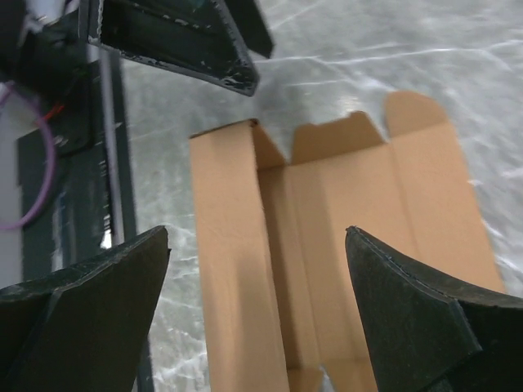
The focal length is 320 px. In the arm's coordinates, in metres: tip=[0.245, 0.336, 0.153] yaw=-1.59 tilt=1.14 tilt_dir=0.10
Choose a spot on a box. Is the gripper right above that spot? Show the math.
Box: at (255, 293)
Where the gripper would land: (306, 254)
Gap right in the picture: about -0.014 m
Gap up in the picture: about -0.029 m
Picture right, in the arm's axes = (cos(yaw), sin(yaw)) = (cos(-1.59), sin(-1.59)) = (-0.019, -1.000)
Picture up, in the arm's axes = (-sin(yaw), cos(yaw)) = (1.000, -0.019)
Move = gap right * picture right + gap up * picture up = -0.014 * (-0.019, -1.000) + (-0.029) * (1.000, -0.019) = (-0.029, 0.015) m
Target = tip + move = (0.245, 0.336) + (-0.029, 0.015) = (0.216, 0.351) m
Length of the move = sqrt((-0.029)^2 + 0.015^2) = 0.033 m
Lined up (within 0.02 m)? 0.033 >= 0.02, so no
